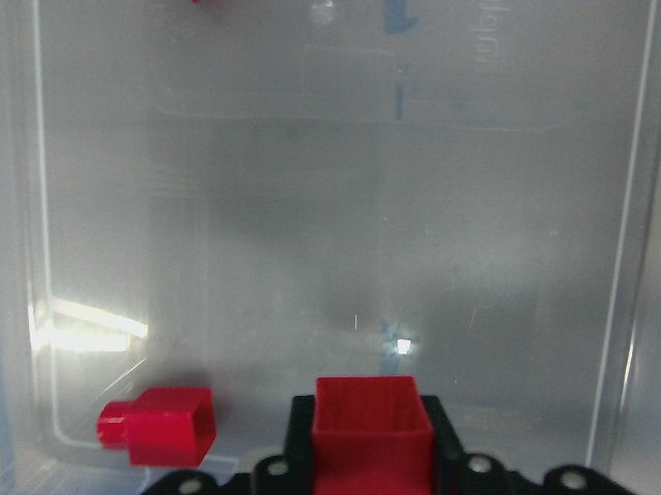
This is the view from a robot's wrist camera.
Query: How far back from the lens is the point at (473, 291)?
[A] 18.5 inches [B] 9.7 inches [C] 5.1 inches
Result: [B] 9.7 inches
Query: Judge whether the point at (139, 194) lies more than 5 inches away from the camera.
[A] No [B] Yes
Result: [B] Yes
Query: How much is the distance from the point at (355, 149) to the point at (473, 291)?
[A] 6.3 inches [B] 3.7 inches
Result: [B] 3.7 inches
